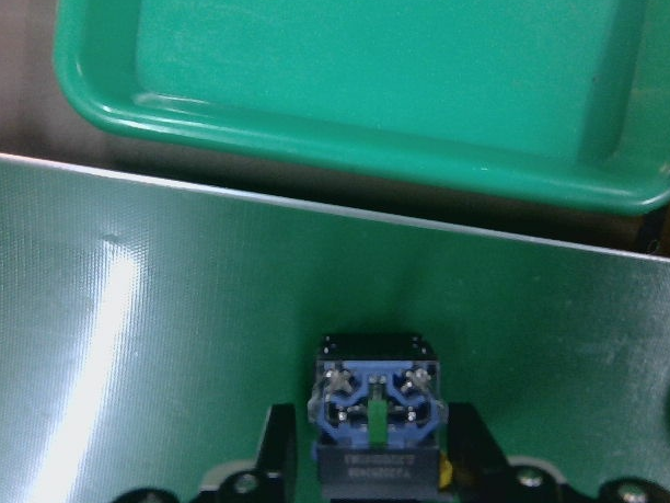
Does the camera see the point at column 491, row 304 from a shorter distance than the point at column 409, row 178?
(1) Yes
(2) No
(1) Yes
i need the depth for the point at column 289, row 321
(1) 42 mm
(2) 80 mm
(3) 155 mm
(3) 155 mm
Could you work out the distance between the point at column 442, row 272 and the point at column 491, row 304? No need to be exact.
18 mm
